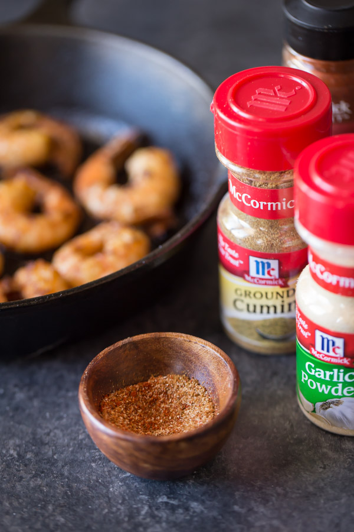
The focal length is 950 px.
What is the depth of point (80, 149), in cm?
53.0
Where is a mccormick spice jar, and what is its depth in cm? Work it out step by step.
Pixel: (264, 199)
Edges: (254, 350), (271, 67)
Size in pixels = sqrt((271 - 254)^2 + (350 - 67)^2) = 284 px
Physical size: about 10.6 cm
Distance = focal length * physical size / size in pixels = 950 * 10.6 / 284 = 35.5 cm
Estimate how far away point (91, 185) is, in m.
0.489
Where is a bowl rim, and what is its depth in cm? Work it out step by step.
Pixel: (160, 438)
Edges: (79, 405), (240, 384)
Size in pixels = sqrt((240 - 79)^2 + (405 - 384)^2) = 162 px
Physical size: about 5.6 cm
Distance = focal length * physical size / size in pixels = 950 * 5.6 / 162 = 32.8 cm
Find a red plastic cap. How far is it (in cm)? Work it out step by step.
Pixel: (270, 116)
Edges: (215, 132), (330, 98)
Size in pixels = sqrt((330 - 215)^2 + (132 - 98)^2) = 120 px
Physical size: about 4.3 cm
Distance = focal length * physical size / size in pixels = 950 * 4.3 / 120 = 34.0 cm
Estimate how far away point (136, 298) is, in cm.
40.5
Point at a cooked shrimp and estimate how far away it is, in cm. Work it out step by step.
Pixel: (138, 187)
Edges: (75, 182), (179, 184)
Size in pixels = sqrt((179 - 75)^2 + (184 - 182)^2) = 104 px
Physical size: about 5.3 cm
Distance = focal length * physical size / size in pixels = 950 * 5.3 / 104 = 48.4 cm
